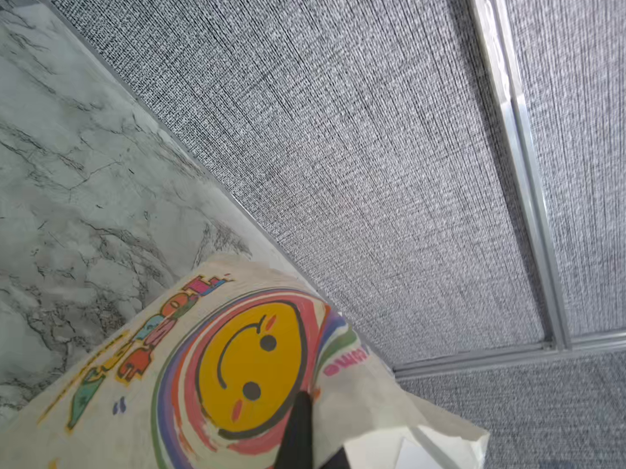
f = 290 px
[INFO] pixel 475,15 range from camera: 0.36 m
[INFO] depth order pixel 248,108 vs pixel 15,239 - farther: pixel 248,108
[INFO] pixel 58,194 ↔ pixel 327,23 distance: 0.39 m
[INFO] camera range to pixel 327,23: 0.40 m
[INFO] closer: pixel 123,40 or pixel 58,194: pixel 58,194
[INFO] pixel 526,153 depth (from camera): 0.44 m
